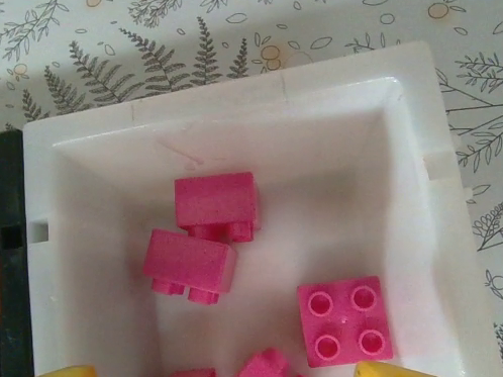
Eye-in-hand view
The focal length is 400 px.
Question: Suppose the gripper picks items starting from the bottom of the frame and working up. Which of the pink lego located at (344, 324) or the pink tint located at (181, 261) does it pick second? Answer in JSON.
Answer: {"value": "the pink tint"}

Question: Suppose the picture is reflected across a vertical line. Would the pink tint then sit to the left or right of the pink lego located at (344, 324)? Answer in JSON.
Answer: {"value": "right"}

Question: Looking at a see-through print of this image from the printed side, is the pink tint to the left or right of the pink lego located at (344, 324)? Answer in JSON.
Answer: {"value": "left"}

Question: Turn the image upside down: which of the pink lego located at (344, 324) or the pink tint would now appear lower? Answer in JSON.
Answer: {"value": "the pink tint"}

